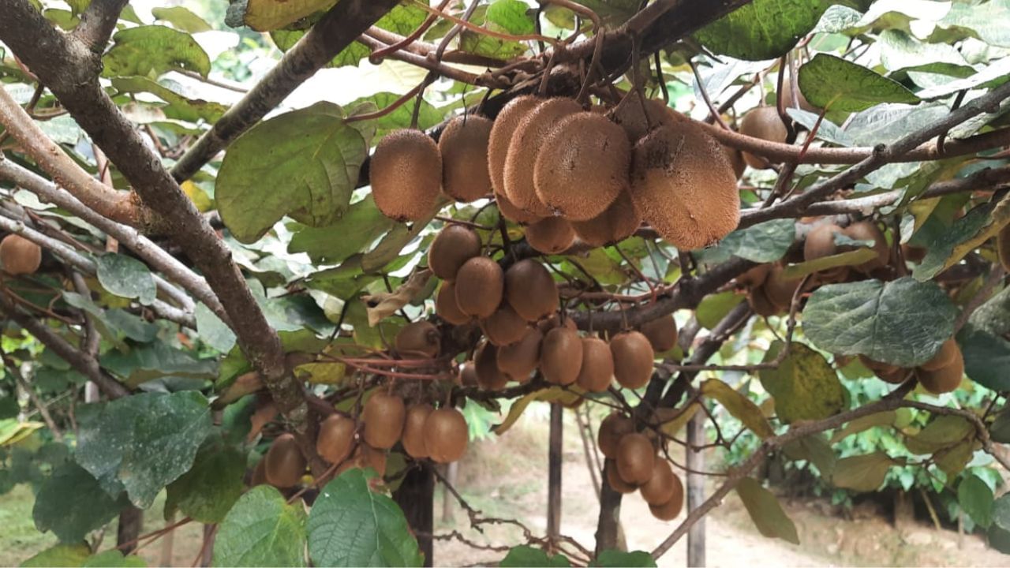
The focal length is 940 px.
The depth at the cluster of kiwi fruit at (570, 173) is 0.468 m.
The depth at the green leaf at (291, 171) is 0.597 m.
The depth at the kiwi fruit at (685, 186) is 0.459 m.
The overall length of the cluster of kiwi fruit at (570, 173) works out to 0.190 m.
distance from the cluster of kiwi fruit at (570, 173) to the green leaf at (291, 171) is roughly 0.213 m
